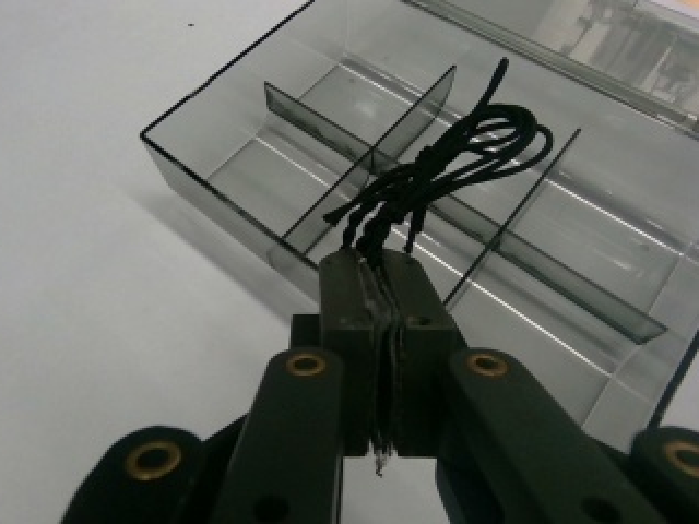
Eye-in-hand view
### Please report the distance between the lens and pixel (44, 479).
16.0 cm

### How much distance separates the camera from pixel (304, 162)?
21.7 cm

### When you look at this picture and think about how far things are from the camera, which would you say is nearer, pixel (230, 90) or pixel (365, 474)?
Pixel (365, 474)

### what depth is pixel (309, 195) at
21.0 cm

### How far does pixel (191, 188) lie from the point of view of this shot?
17.7 cm

### What distance is pixel (193, 354) from the camera at?
18.1 cm

